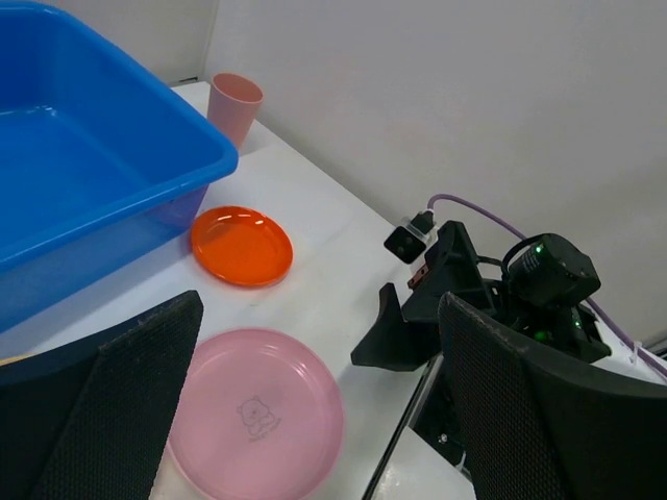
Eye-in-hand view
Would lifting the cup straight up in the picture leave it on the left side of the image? Yes.
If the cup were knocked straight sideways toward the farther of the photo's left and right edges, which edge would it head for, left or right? Right.
